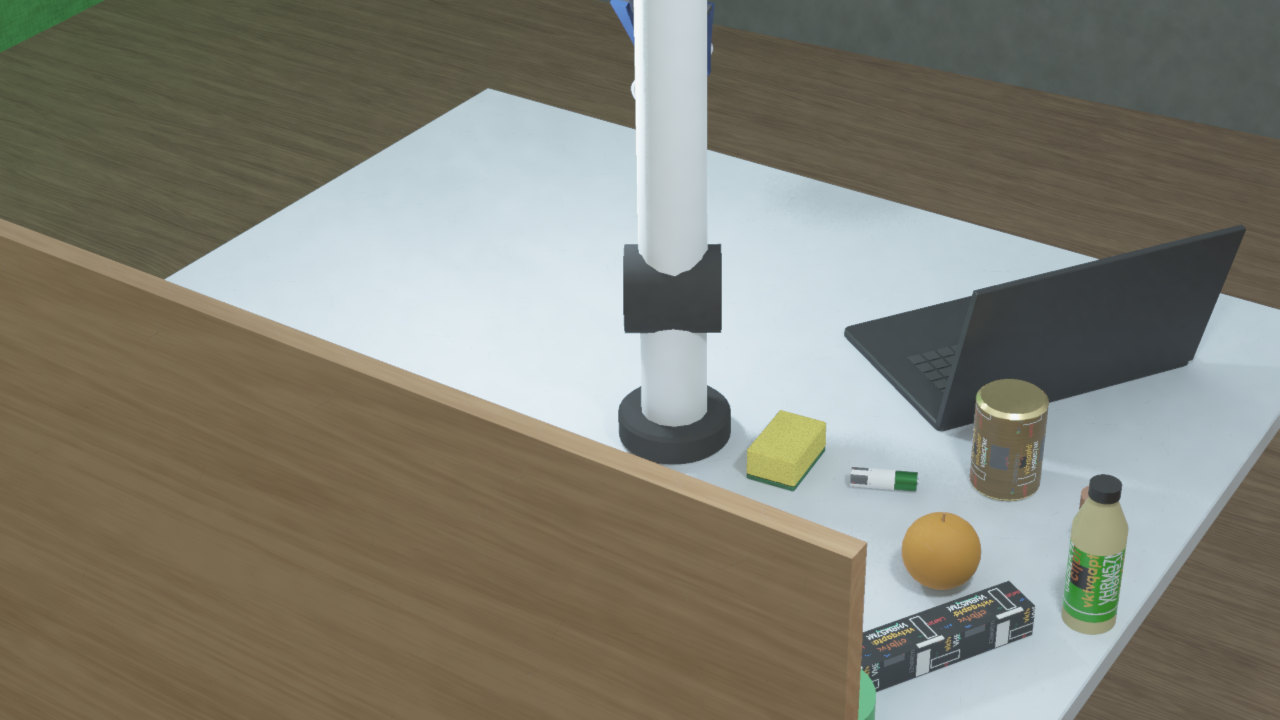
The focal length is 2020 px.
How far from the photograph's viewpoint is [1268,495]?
140.47 inches

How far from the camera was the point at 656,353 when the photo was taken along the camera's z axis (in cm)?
213.8

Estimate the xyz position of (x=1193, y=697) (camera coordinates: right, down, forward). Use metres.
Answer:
(0.859, 0.523, 3.131)

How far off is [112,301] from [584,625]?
0.468m

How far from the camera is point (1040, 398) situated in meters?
2.079

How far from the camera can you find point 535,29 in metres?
5.377

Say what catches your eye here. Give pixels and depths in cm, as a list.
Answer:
- laptop (1054, 328): 216.6 cm
- battery (884, 479): 212.4 cm

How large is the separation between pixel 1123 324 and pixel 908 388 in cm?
24.7

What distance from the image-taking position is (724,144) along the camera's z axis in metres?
4.779

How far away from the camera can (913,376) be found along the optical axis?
2.298m

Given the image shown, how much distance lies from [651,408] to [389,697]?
2.080 feet

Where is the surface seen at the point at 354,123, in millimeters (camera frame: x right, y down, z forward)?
(-695, -576, 4913)

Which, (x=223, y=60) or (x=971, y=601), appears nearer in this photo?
(x=971, y=601)

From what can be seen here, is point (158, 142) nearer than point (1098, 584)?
No

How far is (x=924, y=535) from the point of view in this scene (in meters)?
1.961

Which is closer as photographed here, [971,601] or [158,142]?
[971,601]

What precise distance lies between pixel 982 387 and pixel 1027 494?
0.401 feet

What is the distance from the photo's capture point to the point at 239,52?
17.344 ft
